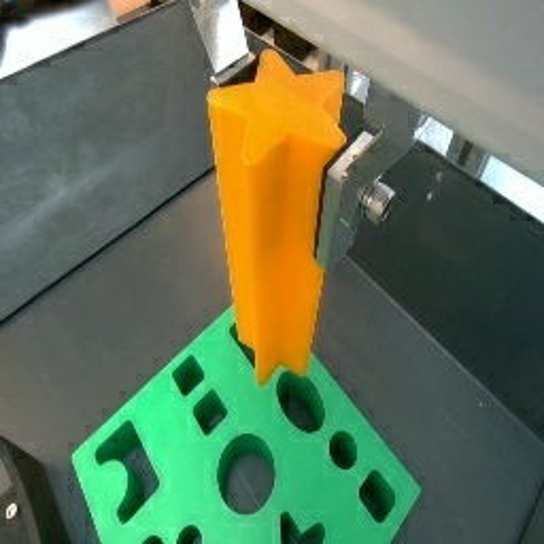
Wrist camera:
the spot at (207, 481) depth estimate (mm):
298
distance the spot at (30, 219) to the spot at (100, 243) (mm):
89
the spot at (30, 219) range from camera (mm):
449
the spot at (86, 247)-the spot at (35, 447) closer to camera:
spot at (35, 447)
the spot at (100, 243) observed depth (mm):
490
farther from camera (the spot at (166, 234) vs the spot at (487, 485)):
spot at (166, 234)
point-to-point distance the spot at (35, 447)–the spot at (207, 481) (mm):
213
